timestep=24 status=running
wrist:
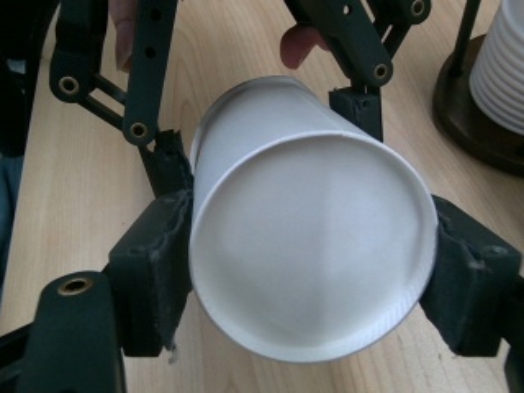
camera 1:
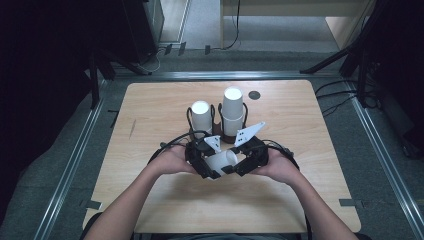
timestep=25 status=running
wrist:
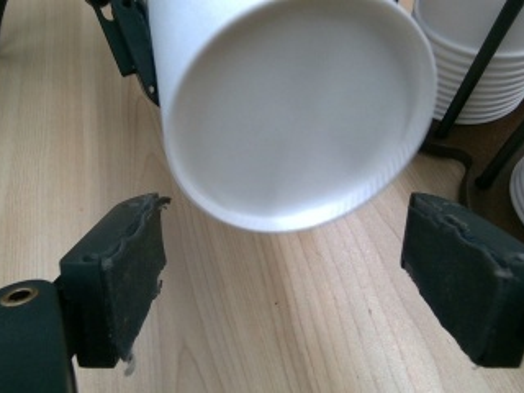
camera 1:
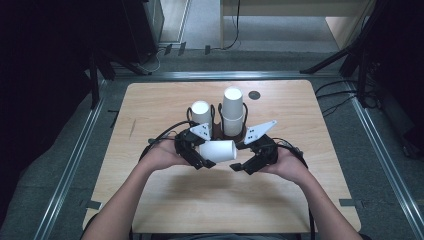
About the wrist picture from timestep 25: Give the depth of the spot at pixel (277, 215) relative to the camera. 11.0 cm.
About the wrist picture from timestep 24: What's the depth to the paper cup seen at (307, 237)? 7.5 cm.
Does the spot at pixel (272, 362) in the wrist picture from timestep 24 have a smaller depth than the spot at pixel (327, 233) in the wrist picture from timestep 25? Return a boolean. True
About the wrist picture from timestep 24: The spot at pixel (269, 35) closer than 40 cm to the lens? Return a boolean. True
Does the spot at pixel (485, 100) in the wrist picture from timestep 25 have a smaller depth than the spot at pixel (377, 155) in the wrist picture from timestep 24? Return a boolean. False
